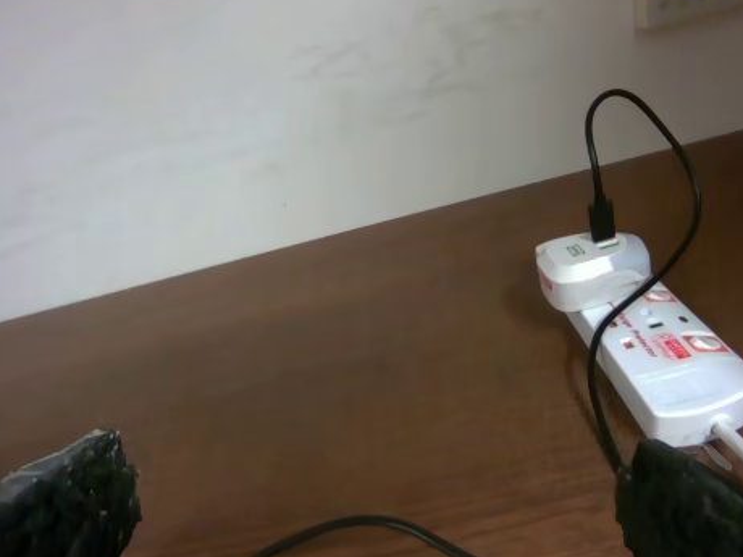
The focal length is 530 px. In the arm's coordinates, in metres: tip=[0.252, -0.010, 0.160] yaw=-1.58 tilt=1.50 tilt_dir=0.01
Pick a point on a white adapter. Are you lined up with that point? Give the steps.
White adapter: at (591, 275)
Going straight down, the gripper lands: below the image
Offset right in the image ≈ 0.109 m
Offset up in the image ≈ 0.235 m
Image right, in the arm's axes = (cos(yaw), sin(yaw)) = (cos(-1.58), sin(-1.58)) = (-0.009, -1.000)
Image up, in the arm's axes = (-sin(yaw), cos(yaw)) = (1.000, -0.009)
Move = offset right × image right + offset up × image up = 0.109 × (-0.009, -1.000) + 0.235 × (1.000, -0.009) = (0.234, -0.111) m
Target = tip + move = (0.252, -0.010) + (0.234, -0.111) = (0.486, -0.121) m
Length of the move = √(0.234² + (-0.111)²) = 0.259 m
Lined up (within 0.02 m)? 0.259 ≥ 0.02, so no
